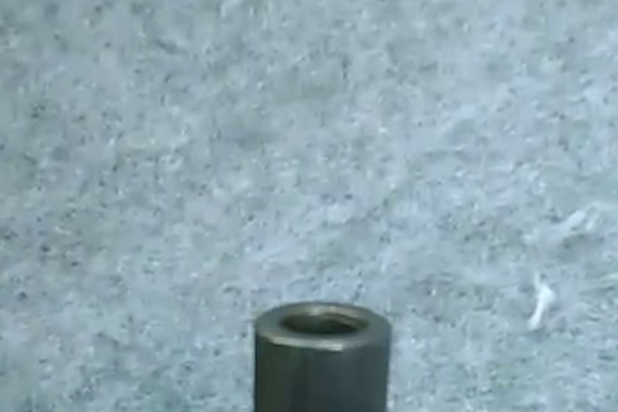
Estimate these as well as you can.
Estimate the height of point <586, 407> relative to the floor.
Its height is 0 mm.

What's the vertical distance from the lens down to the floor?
It's 183 mm up.

